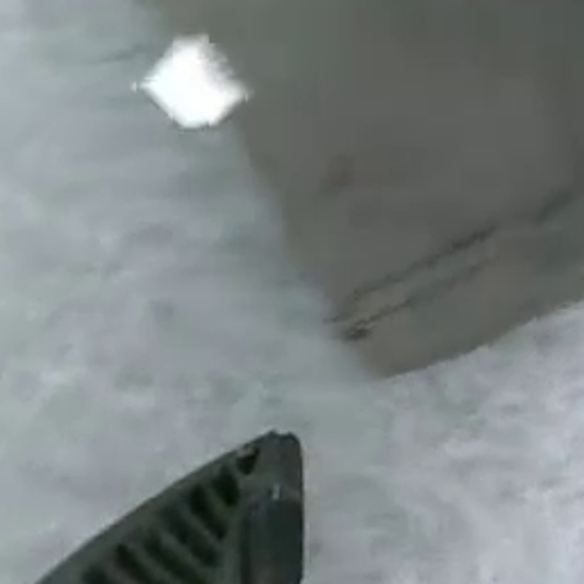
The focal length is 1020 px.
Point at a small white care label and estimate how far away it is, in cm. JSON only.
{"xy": [189, 82], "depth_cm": 21.5}
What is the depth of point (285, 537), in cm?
12.3
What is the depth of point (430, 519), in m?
0.273
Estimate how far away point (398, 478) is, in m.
0.271
